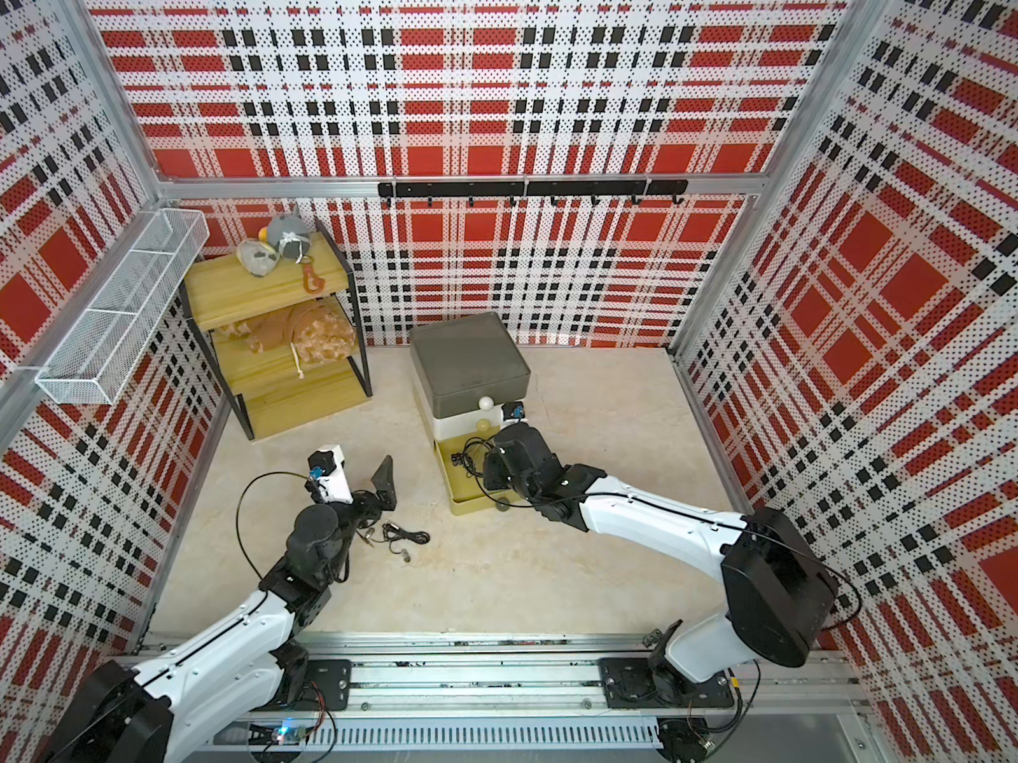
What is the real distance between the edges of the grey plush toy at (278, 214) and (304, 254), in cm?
9.0
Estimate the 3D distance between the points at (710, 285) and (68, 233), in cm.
126.3
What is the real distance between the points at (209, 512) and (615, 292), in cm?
105.7
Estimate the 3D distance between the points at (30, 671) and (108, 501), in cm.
25.0
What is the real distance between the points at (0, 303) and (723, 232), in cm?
127.2
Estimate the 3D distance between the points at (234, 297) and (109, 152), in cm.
31.5
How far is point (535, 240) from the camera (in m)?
1.042
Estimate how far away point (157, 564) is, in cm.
92.7
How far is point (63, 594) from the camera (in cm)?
70.1
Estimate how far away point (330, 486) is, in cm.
69.1
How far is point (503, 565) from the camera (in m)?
0.885
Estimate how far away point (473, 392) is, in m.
0.897
